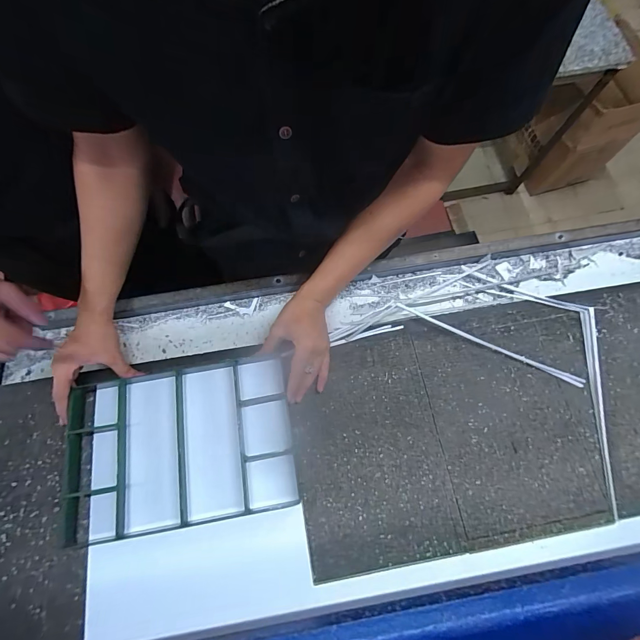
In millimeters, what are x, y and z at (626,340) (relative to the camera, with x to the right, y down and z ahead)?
(493, 33, 558)

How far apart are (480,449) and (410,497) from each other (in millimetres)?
123

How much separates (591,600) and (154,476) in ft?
1.684

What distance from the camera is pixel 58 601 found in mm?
441

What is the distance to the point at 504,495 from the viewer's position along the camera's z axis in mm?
478

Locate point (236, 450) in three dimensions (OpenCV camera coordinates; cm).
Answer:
(-11.9, 18.5, 49.3)

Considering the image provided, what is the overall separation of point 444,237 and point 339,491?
1548mm

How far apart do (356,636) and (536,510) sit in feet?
0.987

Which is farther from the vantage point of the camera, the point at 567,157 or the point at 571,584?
the point at 567,157

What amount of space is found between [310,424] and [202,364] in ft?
0.617

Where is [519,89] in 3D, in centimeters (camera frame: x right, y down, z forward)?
(17.6, -20.3, 30.6)

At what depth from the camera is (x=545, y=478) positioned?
484mm

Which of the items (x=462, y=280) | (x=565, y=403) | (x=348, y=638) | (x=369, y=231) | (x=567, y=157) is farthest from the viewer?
(x=567, y=157)

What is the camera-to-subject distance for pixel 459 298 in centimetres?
60.6

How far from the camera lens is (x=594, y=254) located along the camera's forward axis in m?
0.640

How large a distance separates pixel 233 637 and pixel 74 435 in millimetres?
337

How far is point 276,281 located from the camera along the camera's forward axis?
58.9 centimetres

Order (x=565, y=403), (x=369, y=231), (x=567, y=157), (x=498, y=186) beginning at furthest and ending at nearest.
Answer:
1. (x=498, y=186)
2. (x=567, y=157)
3. (x=565, y=403)
4. (x=369, y=231)

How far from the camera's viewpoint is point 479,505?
1.548 ft

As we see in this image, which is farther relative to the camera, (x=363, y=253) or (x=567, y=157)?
(x=567, y=157)

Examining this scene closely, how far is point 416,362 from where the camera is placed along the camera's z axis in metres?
0.542

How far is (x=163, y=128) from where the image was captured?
409 millimetres

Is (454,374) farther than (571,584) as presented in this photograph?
Yes
